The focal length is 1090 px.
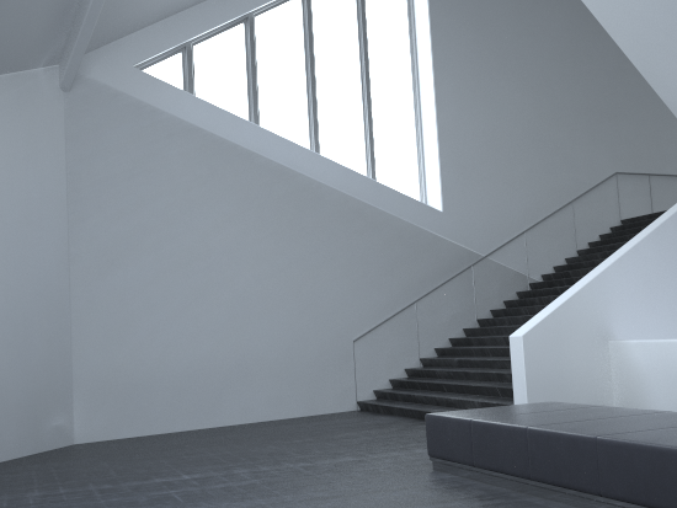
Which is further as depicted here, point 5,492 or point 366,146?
point 366,146

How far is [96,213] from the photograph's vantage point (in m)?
17.9

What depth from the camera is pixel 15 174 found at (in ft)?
53.4

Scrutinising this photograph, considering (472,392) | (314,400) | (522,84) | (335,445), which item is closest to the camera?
(335,445)

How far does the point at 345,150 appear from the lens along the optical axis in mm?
21387

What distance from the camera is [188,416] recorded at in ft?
60.6

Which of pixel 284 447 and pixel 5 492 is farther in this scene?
pixel 284 447

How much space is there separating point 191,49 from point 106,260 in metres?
4.26

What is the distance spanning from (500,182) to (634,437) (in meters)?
15.2

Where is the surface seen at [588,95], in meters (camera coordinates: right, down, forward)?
(5.71, -3.62, 24.43)

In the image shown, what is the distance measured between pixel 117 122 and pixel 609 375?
8.96 meters

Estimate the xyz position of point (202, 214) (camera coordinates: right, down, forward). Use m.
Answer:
(-2.32, -0.68, 18.92)

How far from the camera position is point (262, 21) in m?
20.6

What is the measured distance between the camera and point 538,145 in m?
23.4

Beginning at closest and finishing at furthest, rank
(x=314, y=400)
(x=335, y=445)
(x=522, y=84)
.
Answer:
(x=335, y=445) < (x=314, y=400) < (x=522, y=84)

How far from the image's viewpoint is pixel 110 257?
18.0 metres

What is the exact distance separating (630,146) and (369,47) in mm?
7138

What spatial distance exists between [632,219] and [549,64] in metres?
3.96

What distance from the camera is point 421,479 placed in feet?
34.9

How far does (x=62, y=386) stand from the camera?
17177 mm

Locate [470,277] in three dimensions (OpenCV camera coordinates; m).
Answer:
(2.68, 0.47, 22.04)

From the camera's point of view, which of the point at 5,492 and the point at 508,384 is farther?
the point at 508,384

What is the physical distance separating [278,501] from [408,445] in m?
3.97
